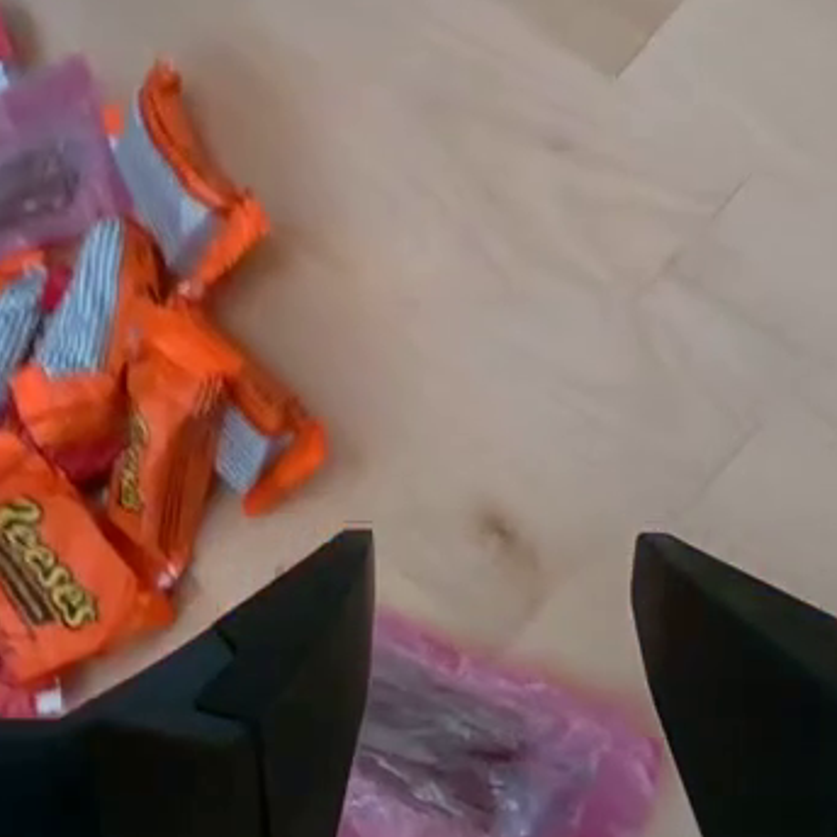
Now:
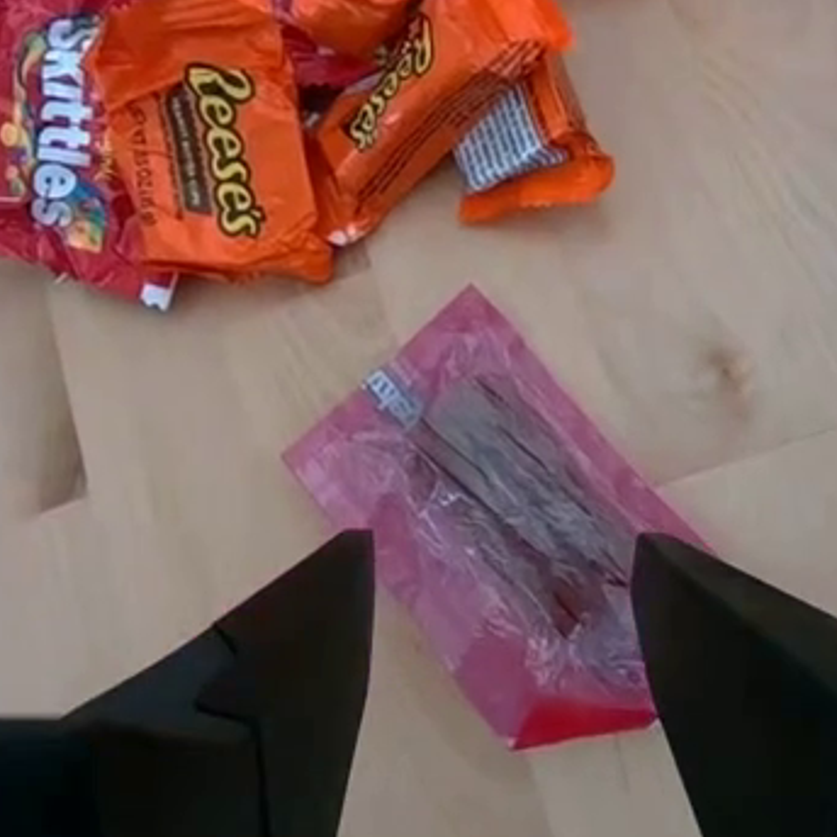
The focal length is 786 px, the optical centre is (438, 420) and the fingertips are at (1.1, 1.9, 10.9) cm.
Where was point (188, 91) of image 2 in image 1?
out of view
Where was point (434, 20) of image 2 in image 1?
[137, 397]
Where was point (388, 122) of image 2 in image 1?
[145, 487]
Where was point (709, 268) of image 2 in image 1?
[450, 453]
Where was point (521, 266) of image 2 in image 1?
[313, 526]
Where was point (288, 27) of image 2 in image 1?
[45, 448]
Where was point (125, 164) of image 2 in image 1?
out of view
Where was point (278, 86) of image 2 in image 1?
[59, 495]
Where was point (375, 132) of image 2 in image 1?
[141, 497]
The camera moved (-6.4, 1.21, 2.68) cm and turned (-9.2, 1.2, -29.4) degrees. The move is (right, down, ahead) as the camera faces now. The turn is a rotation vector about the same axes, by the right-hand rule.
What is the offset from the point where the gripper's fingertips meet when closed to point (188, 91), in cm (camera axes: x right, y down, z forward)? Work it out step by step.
Same point in image 1: out of view, so can't triangulate
Depth by eye ≈ 20.2 cm
Right of the camera = (x − centre x) × depth ÷ focal length = (188 − 438) × 20.2 ÷ 786 = -6.4 cm
Down from the camera = (y − centre y) × depth ÷ focal length = (91 − 420) × 20.2 ÷ 786 = -8.5 cm
Offset = (right, down, depth) − fingertips = (-6.4, -8.5, 20.2) − (1.1, 1.9, 10.9) = (-7.5, -10.4, 9.3) cm
Between the fingers? no
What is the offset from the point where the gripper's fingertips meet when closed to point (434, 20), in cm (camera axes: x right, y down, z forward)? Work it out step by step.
Same point in image 1: (137, 397)
Lens distortion: small
Without the rotation = (137, 397) rotated by (9.2, -1.2, 29.4) degrees = (193, 117)
Shift in x = 193 − 434 = -241 px
Pixels from centre = 193 − 438 = -245 px
Depth = (focal length × move right − pixels from centre × move ahead) ÷ shift = (786 × (-6.4) − (-245) × 2.68) ÷ (-241) = (-5030.4 − (-656.6)) ÷ (-241) = -4373.8 ÷ (-241) = 18.1 cm
Right of the camera = (x − centre x) × depth ÷ focal length = (434 − 438) × 18.1 ÷ 786 = -0.1 cm
Down from the camera = (y − centre y) × depth ÷ focal length = (20 − 420) × 18.1 ÷ 786 = -9.2 cm
Offset = (right, down, depth) − fingertips = (-0.1, -9.2, 18.1) − (1.1, 1.9, 10.9) = (-1.2, -11.1, 7.2) cm
Between the fingers? no
